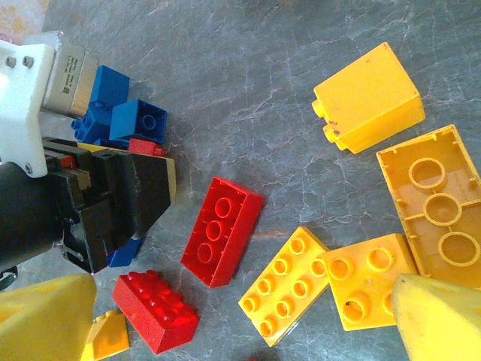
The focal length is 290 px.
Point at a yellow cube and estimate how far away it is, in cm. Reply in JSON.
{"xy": [368, 101], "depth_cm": 13.3}
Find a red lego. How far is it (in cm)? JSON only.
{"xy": [231, 208], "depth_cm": 18.2}
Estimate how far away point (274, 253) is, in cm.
18.3
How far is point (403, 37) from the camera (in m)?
0.159
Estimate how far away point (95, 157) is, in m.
0.174
